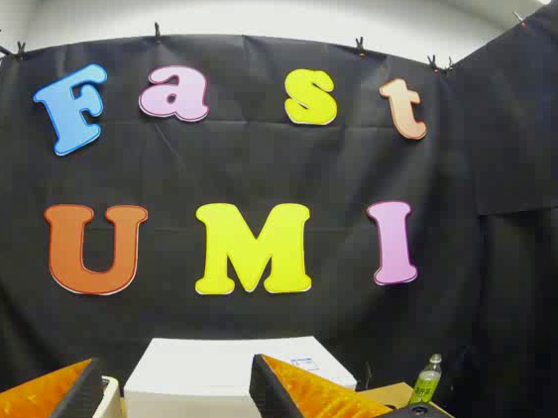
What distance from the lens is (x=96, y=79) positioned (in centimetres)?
82.1

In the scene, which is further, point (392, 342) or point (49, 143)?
point (392, 342)

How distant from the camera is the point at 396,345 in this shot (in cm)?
90.9

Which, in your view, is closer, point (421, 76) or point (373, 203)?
point (373, 203)

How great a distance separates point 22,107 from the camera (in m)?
0.727

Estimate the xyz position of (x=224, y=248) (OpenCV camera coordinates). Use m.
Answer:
(-0.146, 0.121, 0.846)

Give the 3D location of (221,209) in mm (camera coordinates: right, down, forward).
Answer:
(-158, 1, 862)

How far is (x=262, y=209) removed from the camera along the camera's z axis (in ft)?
2.936

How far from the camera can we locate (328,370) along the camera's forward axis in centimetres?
54.1

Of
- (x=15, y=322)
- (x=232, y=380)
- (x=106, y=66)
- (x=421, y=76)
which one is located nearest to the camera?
(x=232, y=380)

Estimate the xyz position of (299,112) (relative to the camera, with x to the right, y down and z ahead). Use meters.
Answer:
(0.081, -0.346, 0.977)

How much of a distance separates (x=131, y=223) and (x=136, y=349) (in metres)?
0.406

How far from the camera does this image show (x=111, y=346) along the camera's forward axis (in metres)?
0.704

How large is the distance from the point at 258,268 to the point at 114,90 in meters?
0.761

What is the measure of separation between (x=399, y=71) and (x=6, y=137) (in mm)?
1471

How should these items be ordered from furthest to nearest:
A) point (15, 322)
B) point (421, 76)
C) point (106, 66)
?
point (421, 76), point (106, 66), point (15, 322)

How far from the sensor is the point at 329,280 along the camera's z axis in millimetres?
896

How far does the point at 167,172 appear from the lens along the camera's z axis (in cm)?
84.1

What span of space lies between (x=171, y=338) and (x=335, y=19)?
153.0 cm

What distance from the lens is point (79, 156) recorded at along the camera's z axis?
2.543 ft

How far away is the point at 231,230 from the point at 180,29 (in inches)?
35.44

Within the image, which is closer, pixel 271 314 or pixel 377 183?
pixel 271 314

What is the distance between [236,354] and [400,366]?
0.651m
